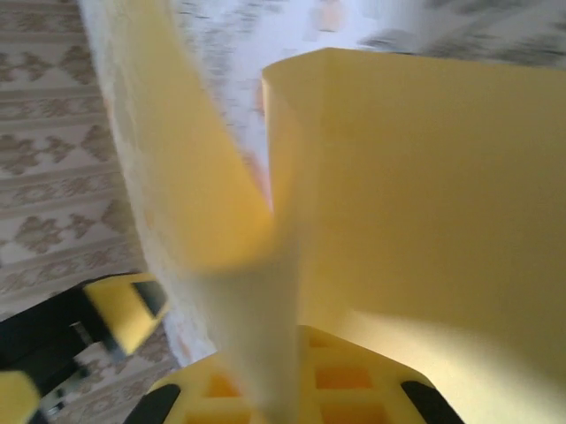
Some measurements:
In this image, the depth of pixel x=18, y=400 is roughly 12.8 centimeters.
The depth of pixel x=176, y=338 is 56.2 centimeters.
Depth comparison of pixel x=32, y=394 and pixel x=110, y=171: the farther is pixel x=110, y=171.
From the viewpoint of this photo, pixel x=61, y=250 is 61.9 centimeters away.
